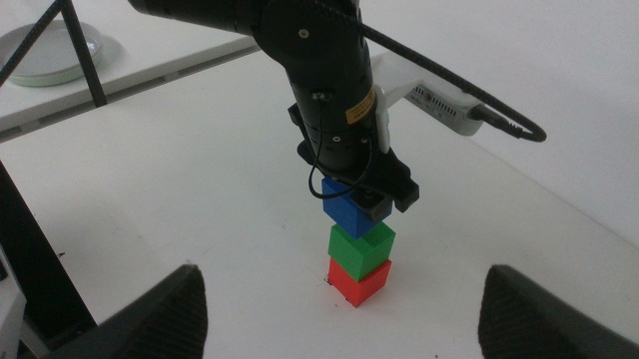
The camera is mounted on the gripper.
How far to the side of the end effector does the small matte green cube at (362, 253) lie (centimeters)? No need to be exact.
About 4 centimeters right, I think.
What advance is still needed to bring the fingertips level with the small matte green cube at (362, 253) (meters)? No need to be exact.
0.30 meters.
